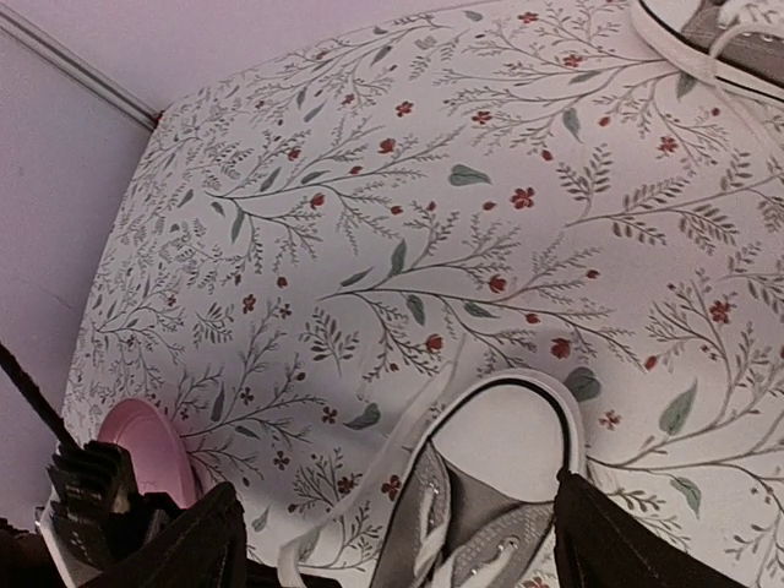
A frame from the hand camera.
Moving sideways at a steady speed, the round pink plate at (135, 425) would exit the picture slowest by heading which way, left or right?
Answer:
Right.
The round pink plate at (135, 425) would linger in the frame longest under a pan in which direction, left or right?
Answer:
Left.
